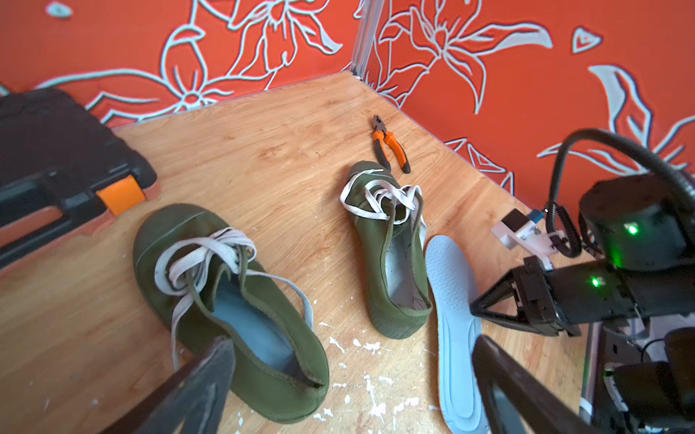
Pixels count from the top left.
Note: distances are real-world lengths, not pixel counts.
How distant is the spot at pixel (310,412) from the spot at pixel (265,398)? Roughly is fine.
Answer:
About 38 mm.
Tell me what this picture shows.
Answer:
A black robot arm reaches toward an insole beside a pair of green shoes on a wooden table, with a red floral-patterned wall behind.
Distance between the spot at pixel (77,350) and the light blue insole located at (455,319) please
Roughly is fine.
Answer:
Best guess: 402 mm.
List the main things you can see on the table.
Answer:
There are two green shoes with white laces, a loose insole, orange and black pliers, and a black case with an orange latch.
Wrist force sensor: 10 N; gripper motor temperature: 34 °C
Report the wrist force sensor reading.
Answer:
The wrist force sensor reads 10 N.
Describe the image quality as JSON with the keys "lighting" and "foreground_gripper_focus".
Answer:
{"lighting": "bright", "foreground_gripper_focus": "blurry"}
